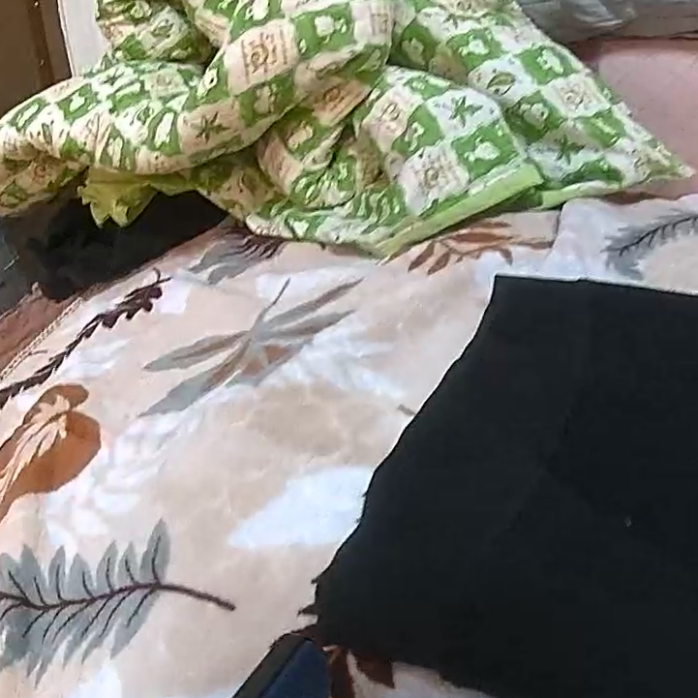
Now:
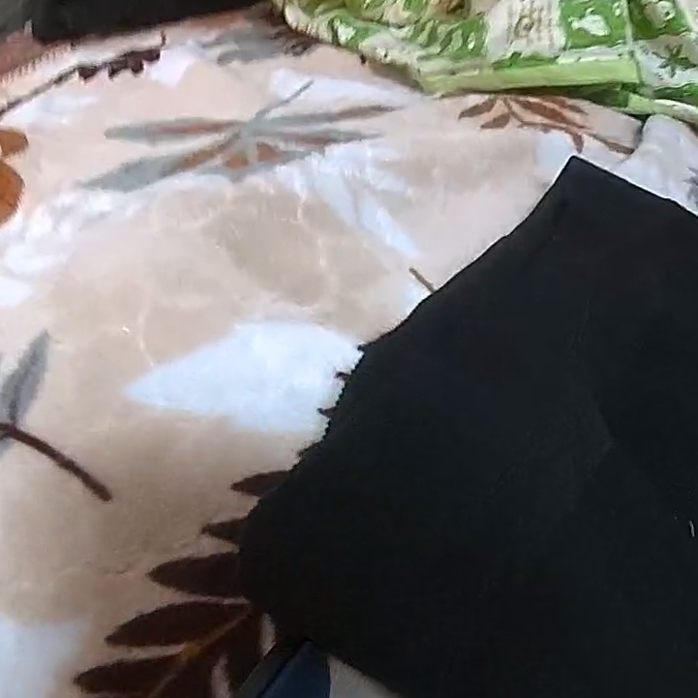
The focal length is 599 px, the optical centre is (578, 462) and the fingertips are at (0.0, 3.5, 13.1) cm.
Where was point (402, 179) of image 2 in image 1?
[375, 342]
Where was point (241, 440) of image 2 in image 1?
[311, 552]
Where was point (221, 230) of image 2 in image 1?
[259, 423]
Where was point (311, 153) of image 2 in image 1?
[304, 345]
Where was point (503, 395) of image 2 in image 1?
[469, 474]
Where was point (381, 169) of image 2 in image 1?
[357, 341]
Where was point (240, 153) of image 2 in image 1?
[254, 359]
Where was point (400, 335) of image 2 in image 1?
[396, 455]
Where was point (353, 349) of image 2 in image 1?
[369, 474]
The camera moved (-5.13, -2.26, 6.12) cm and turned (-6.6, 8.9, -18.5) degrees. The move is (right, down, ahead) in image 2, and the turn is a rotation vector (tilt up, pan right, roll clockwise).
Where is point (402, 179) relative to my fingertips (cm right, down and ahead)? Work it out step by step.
Match in image 1: (375, 342)
Lens distortion: too large to triangulate
Depth by eye ≈ 21.3 cm
Right of the camera ≈ -7.0 cm
Down from the camera ≈ -11.3 cm
Offset = (right, down, depth) - fingertips = (-7.0, -11.3, 21.3) - (0.0, 3.5, 13.1) = (-7.0, -14.8, 8.2) cm
Would the fingertips close on that exact spot? no
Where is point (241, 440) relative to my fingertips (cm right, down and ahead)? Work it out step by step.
Match in image 1: (311, 552)
Lens distortion: large, but it has little effect on this depth
With the camera's turn undone = (311, 552) rotated by (6.6, -8.9, 18.5) degrees = (187, 376)
Disparity in y = 376 - 440 = -64 px
Pixels from centre = 376 - 462 = -86 px
Depth = (focal length · move down - pixels from centre · move ahead) / disparity = (599 · (-2.26) - (-86) · 6.12) / (-64) = (-1353.74 - (-526.32)) / (-64) = -827.42 / (-64) = 12.9 cm
Right of the camera ≈ -8.2 cm
Down from the camera ≈ -0.5 cm
Offset = (right, down, depth) - fingertips = (-8.2, -0.5, 12.9) - (0.0, 3.5, 13.1) = (-8.2, -4.0, -0.2) cm
Would the fingertips close on that exact spot? no
